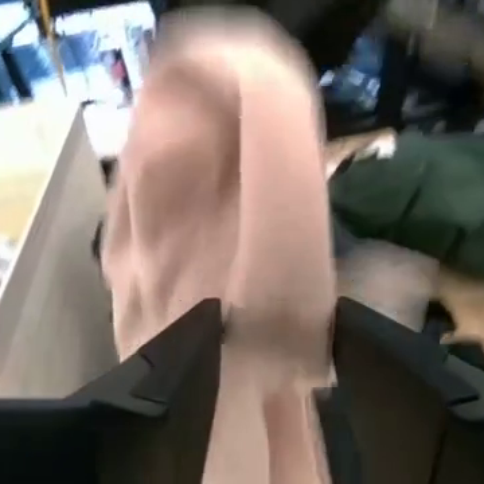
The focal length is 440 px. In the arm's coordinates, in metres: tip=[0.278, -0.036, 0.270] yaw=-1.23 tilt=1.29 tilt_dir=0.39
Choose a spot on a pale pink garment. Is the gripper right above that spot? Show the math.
Pale pink garment: pixel (217, 233)
Spot straight below the gripper: (268, 322)
Offset right in the picture: about -0.012 m
Offset up in the picture: about 0.026 m
Picture right, in the arm's axes = (cos(yaw), sin(yaw)) = (cos(-1.23), sin(-1.23)) = (0.334, -0.942)
Picture up, in the arm's axes = (-sin(yaw), cos(yaw)) = (0.942, 0.334)
Move = offset right * picture right + offset up * picture up = -0.012 * (0.334, -0.942) + 0.026 * (0.942, 0.334) = (0.020, 0.020) m
Goal = tip + move = (0.278, -0.036) + (0.020, 0.020) = (0.298, -0.016) m
Length of the move = sqrt(0.020^2 + 0.020^2) = 0.028 m
Lined up (within 0.02 m)? 0.028 >= 0.02, so no
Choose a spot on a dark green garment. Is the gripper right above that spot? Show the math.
Dark green garment: pixel (468, 203)
Spot straight below the gripper: (268, 322)
Offset right in the picture: about 0.198 m
Offset up in the picture: about 0.285 m
Picture right, in the arm's axes = (cos(yaw), sin(yaw)) = (cos(-1.23), sin(-1.23)) = (0.334, -0.942)
Picture up, in the arm's axes = (-sin(yaw), cos(yaw)) = (0.942, 0.334)
Move = offset right * picture right + offset up * picture up = 0.198 * (0.334, -0.942) + 0.285 * (0.942, 0.334) = (0.335, -0.091) m
Goal = tip + move = (0.278, -0.036) + (0.335, -0.091) = (0.613, -0.127) m
Length of the move = sqrt(0.335^2 + (-0.091)^2) = 0.347 m
Lined up (within 0.02 m)? 0.347 >= 0.02, so no
